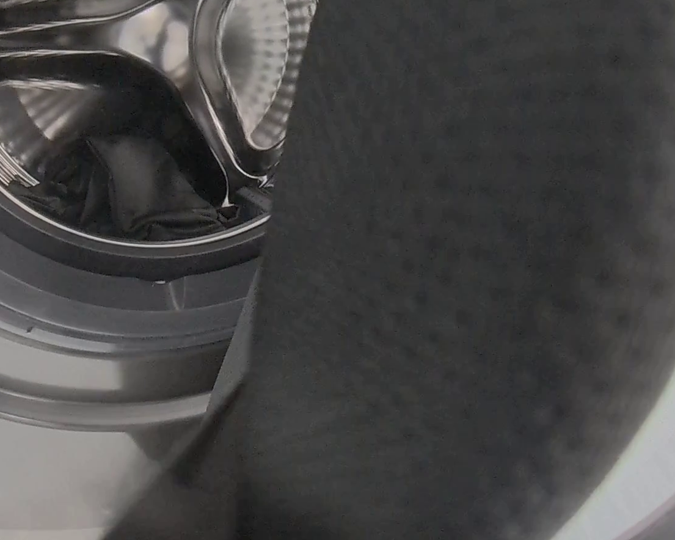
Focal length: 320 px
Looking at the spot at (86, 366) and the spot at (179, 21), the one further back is the spot at (179, 21).
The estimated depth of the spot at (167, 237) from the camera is 0.231 m.
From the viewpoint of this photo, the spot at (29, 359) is 0.121 m away.
